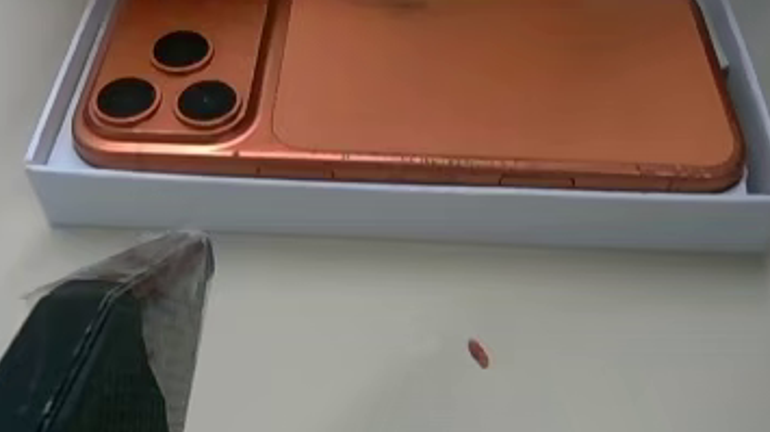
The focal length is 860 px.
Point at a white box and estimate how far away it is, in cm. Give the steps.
Pixel: (79, 194)
Edge pixels: (58, 80), (767, 110)
Span in the image = √((767 − 58)² + (110 − 80)²) = 710 px
Actual span ≈ 18.6 cm
Depth = focal length × actual span ÷ span in the image = 860 × 18.6 ÷ 710 = 22.5 cm
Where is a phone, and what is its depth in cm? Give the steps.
Pixel: (252, 70)
Edge pixels: (94, 62), (724, 90)
Span in the image = √((724 − 94)² + (90 − 62)²) = 631 px
Actual span ≈ 16.2 cm
Depth = focal length × actual span ÷ span in the image = 860 × 16.2 ÷ 631 = 22.1 cm
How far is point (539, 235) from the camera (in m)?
0.209
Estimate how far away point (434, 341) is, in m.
0.196
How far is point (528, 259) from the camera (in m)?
0.209
